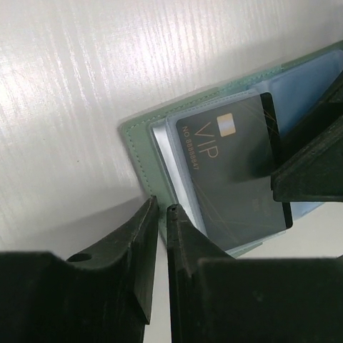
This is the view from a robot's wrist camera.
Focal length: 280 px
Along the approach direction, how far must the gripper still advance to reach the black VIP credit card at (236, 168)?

About 0.024 m.

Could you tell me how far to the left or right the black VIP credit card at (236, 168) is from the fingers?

Right 0.042 m.

